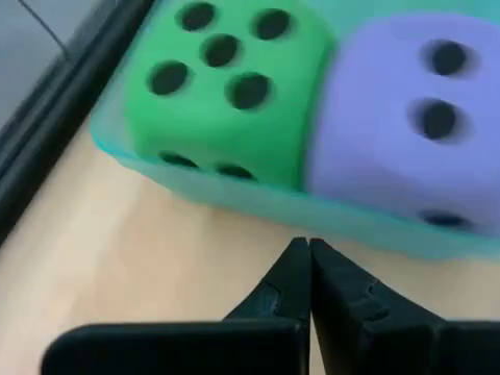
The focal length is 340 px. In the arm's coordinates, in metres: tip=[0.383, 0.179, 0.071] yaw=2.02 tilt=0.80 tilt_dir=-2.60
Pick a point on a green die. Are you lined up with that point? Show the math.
Green die: at (222, 89)
Where the gripper would land, going straight down: (310, 287)
Gap right in the image ≈ -0.029 m
Gap up in the image ≈ 0.057 m
Image right, in the arm's axes = (cos(yaw), sin(yaw)) = (cos(2.02), sin(2.02)) = (-0.434, 0.901)
Image up, in the arm's axes = (-sin(yaw), cos(yaw)) = (-0.901, -0.434)
Move = gap right · image right + gap up · image up = -0.029 · (-0.434, 0.901) + 0.057 · (-0.901, -0.434) = (-0.039, -0.051) m
Target = tip + move = (0.383, 0.179) + (-0.039, -0.051) = (0.344, 0.128) m
Distance to move = √((-0.039)² + (-0.051)²) = 0.064 m
Lined up (within 0.02 m)? 0.064 ≥ 0.02, so no
